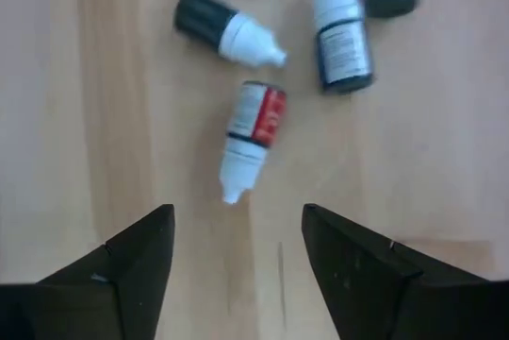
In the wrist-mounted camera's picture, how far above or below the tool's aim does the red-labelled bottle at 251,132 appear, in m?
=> 0.028 up
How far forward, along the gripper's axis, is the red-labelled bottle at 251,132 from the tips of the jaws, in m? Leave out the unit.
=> 0.018
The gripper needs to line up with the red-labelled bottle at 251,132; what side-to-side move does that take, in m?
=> 0.002 right
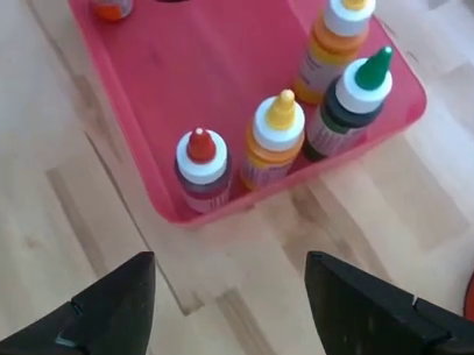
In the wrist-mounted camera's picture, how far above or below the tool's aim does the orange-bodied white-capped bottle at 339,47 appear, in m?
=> 0.069 up
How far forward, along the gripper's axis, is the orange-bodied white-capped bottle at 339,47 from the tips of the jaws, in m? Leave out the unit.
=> 0.163
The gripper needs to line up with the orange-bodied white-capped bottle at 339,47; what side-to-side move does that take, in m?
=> 0.074 right
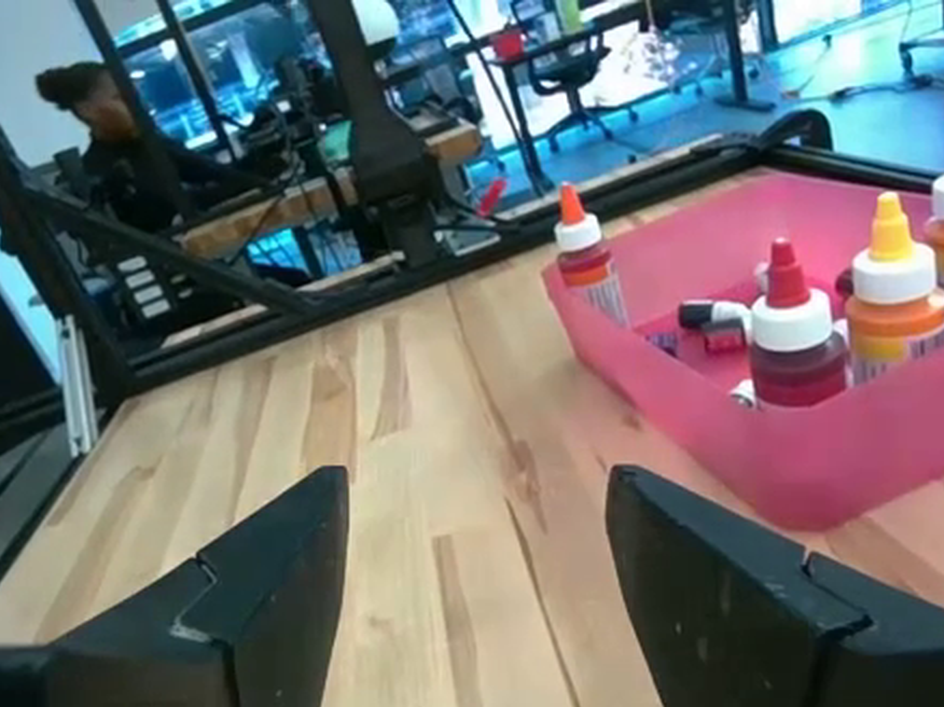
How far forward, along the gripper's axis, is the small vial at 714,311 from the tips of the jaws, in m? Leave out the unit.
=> 0.323
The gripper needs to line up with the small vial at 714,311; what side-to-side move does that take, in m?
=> 0.164 right
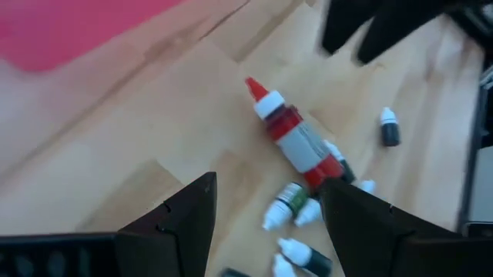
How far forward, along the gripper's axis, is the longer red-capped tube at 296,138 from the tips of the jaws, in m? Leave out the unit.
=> 0.105
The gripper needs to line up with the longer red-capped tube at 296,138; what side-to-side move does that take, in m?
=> 0.031 right
